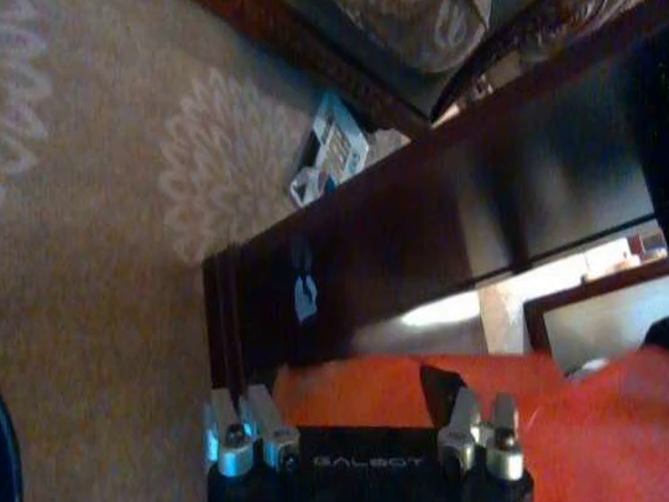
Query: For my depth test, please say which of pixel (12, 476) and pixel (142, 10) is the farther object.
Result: Pixel (142, 10).
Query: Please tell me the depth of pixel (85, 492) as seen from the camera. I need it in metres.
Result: ~0.478 metres.
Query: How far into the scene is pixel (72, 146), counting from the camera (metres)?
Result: ~0.556 metres.
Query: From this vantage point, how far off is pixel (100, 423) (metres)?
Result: ~0.508 metres.
